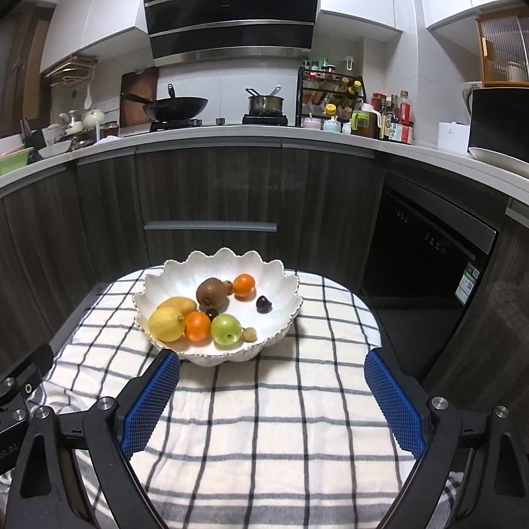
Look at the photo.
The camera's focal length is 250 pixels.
| the kiwi @ (212, 291) width across (cm) | 6 |
| line length the dishwasher @ (429, 250) to the white scalloped bowl @ (178, 278) (cm) | 61 |
| which nearer the white scalloped bowl vs the dishwasher | white scalloped bowl |
| distant one of the wok @ (173, 109), the kiwi @ (212, 291) | wok |
